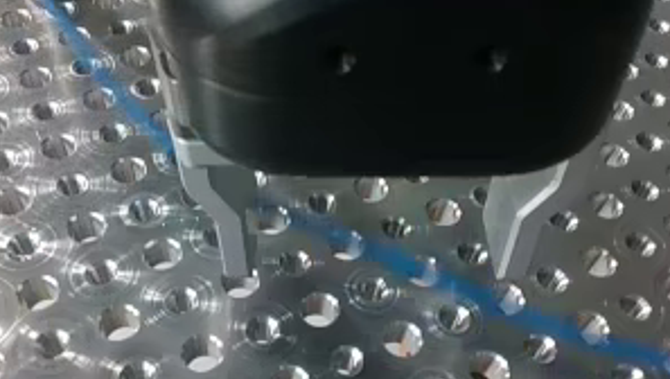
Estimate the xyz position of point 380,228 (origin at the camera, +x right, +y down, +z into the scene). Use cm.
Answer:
(1.1, 1.0, 17.4)

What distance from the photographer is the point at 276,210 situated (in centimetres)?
17.5

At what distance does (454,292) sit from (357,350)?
0.03m

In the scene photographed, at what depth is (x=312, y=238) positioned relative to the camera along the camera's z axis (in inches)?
6.71

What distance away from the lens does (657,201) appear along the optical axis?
0.19m

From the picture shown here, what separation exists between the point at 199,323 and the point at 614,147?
129 millimetres

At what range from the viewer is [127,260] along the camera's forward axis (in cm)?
16.1

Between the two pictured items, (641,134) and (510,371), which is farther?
(641,134)

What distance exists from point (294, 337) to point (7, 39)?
0.425 ft

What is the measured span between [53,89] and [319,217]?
8.6cm

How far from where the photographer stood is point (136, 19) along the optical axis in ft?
0.71

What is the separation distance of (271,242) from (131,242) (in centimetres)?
3.4

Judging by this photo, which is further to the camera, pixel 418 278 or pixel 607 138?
pixel 607 138

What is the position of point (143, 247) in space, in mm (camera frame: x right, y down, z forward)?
(-46, 14, 164)

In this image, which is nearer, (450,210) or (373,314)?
(373,314)

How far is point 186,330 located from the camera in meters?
0.15

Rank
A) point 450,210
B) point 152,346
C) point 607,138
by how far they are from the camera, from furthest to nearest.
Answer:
point 607,138 → point 450,210 → point 152,346

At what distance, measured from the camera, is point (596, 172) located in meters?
0.19

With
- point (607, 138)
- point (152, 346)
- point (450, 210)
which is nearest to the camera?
point (152, 346)

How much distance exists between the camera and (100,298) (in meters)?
0.15

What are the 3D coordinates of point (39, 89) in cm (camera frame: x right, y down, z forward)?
(-8.3, -2.8, 19.4)

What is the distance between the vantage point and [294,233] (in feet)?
0.56

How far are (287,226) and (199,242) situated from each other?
0.02 meters
